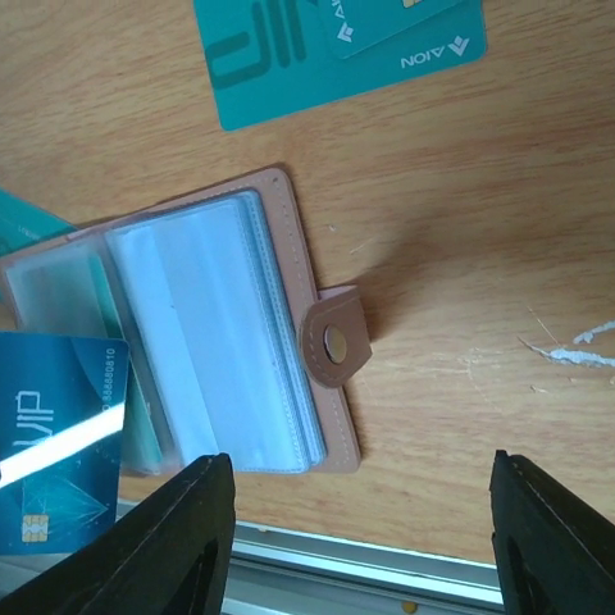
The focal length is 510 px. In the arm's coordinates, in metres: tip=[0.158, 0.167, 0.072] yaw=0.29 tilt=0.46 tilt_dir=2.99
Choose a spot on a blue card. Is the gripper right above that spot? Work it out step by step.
Blue card: pixel (39, 397)
Where the gripper would land: (450, 364)
Error right in the image ≈ -0.139 m
Error up in the image ≈ -0.020 m
Image right, in the arm's axes = (cos(yaw), sin(yaw)) = (cos(0.29), sin(0.29)) = (0.958, 0.286)
Image up, in the arm's axes = (-sin(yaw), cos(yaw)) = (-0.286, 0.958)
Move = error right × image right + error up × image up = -0.139 × (0.958, 0.286) + (-0.020) × (-0.286, 0.958) = (-0.127, -0.059) m
Target = tip + move = (0.158, 0.167) + (-0.127, -0.059) = (0.031, 0.108) m
Distance to move = √((-0.127)² + (-0.059)²) = 0.140 m
Lined up (within 0.02 m)? 0.140 ≥ 0.02, so no
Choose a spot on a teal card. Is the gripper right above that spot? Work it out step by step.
Teal card: pixel (273, 64)
Where the gripper would land: (450, 364)
Error right in the image ≈ -0.056 m
Error up in the image ≈ 0.088 m
Image right, in the arm's axes = (cos(yaw), sin(yaw)) = (cos(0.29), sin(0.29)) = (0.958, 0.286)
Image up, in the arm's axes = (-sin(yaw), cos(yaw)) = (-0.286, 0.958)
Move = error right × image right + error up × image up = -0.056 × (0.958, 0.286) + 0.088 × (-0.286, 0.958) = (-0.079, 0.068) m
Target = tip + move = (0.158, 0.167) + (-0.079, 0.068) = (0.079, 0.235) m
Distance to move = √((-0.079)² + 0.068²) = 0.104 m
Lined up (within 0.02 m)? 0.104 ≥ 0.02, so no
